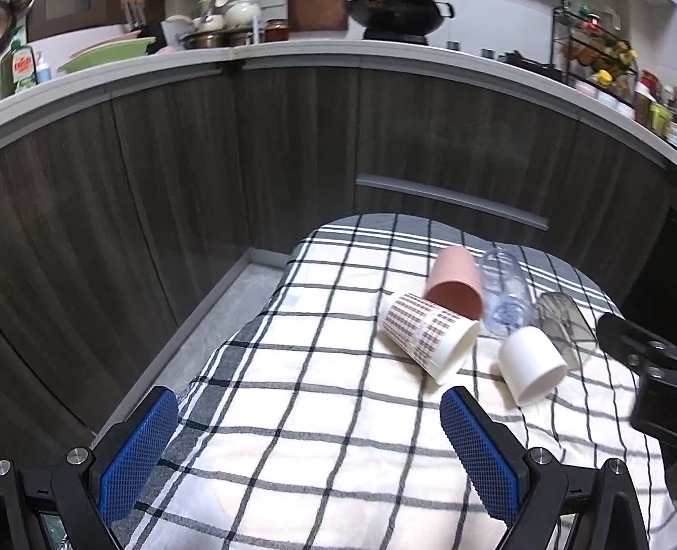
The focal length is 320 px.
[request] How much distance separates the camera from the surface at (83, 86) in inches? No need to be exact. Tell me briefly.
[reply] It's about 14 inches away.
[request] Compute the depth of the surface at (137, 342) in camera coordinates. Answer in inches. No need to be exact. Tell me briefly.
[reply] Roughly 27 inches.
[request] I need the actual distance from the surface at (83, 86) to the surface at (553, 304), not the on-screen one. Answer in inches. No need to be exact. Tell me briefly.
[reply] Close to 32 inches.
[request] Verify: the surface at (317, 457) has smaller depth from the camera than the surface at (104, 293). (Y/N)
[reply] Y
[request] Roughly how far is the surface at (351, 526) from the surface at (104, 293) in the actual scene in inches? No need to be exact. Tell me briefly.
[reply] About 25 inches.
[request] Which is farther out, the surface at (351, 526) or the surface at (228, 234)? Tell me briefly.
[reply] The farther one is the surface at (228, 234).
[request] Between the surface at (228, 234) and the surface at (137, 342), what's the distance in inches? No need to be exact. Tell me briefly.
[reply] It comes to 19 inches.
